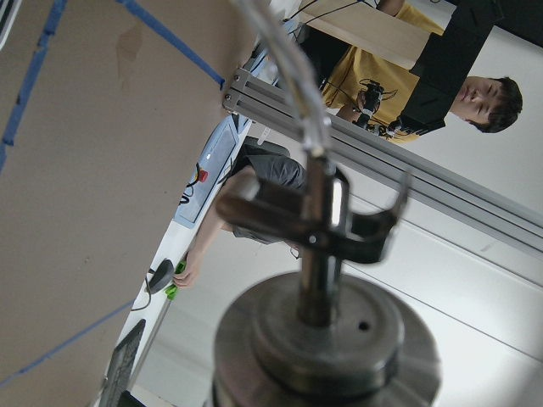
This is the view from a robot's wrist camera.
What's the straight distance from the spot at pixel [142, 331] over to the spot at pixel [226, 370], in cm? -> ~115.1 cm
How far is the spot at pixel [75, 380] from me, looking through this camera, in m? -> ~0.609 m
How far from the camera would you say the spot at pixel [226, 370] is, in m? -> ~0.159 m
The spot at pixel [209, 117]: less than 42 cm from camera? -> nope
